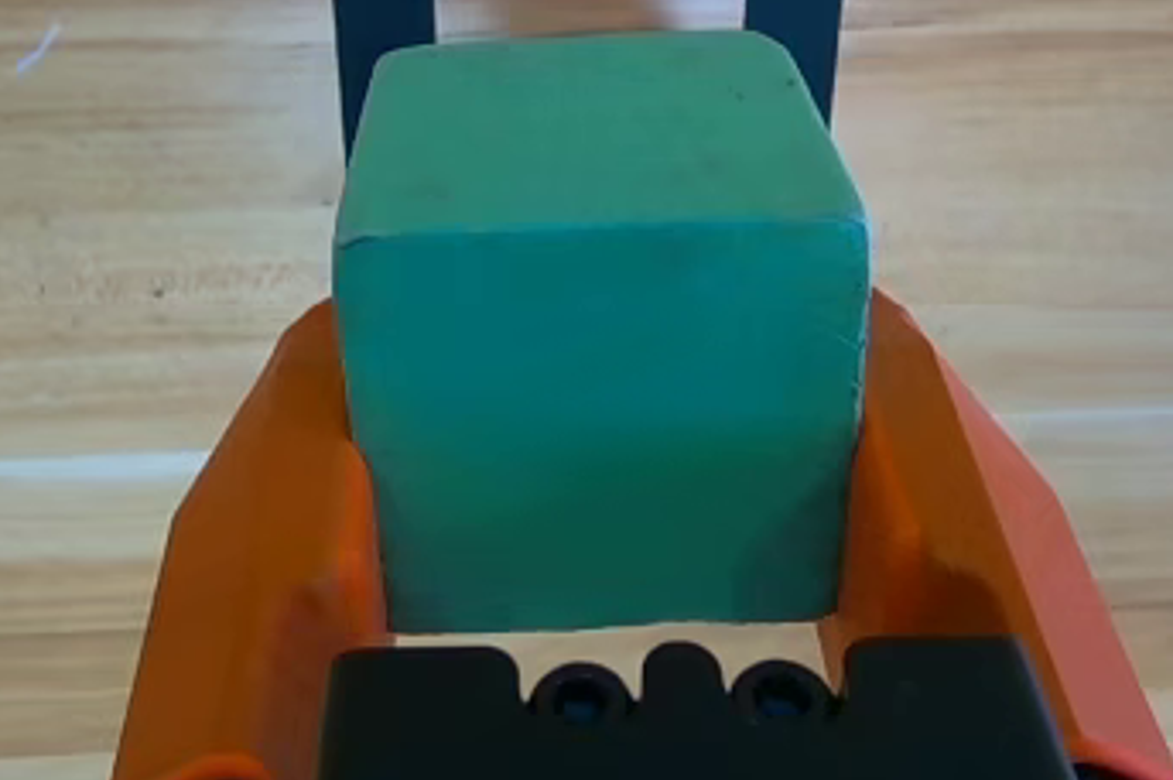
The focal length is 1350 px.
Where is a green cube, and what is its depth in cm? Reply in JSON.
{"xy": [603, 258], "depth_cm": 10.6}
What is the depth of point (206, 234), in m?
0.28
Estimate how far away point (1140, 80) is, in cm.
28.3
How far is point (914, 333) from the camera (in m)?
0.12
